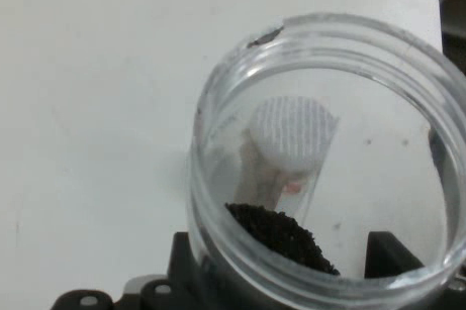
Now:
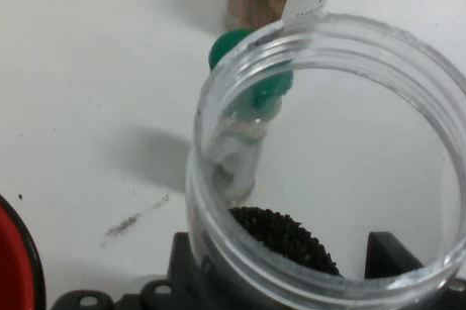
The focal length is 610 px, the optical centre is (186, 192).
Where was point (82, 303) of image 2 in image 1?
on the gripper
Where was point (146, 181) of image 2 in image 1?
out of view
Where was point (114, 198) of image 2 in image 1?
out of view
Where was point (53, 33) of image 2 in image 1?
[104, 221]
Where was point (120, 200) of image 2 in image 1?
out of view
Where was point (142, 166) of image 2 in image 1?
out of view
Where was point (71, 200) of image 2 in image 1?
out of view
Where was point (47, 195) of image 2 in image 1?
out of view
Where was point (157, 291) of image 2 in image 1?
on the gripper
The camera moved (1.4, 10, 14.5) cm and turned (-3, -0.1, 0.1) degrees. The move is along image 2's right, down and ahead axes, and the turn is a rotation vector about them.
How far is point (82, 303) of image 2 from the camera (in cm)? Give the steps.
In image 1: it moves with the camera, so can't triangulate
Depth ≈ 13.8 cm
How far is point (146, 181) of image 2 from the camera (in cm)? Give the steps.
In image 1: out of view, so can't triangulate
Depth ≈ 34.4 cm
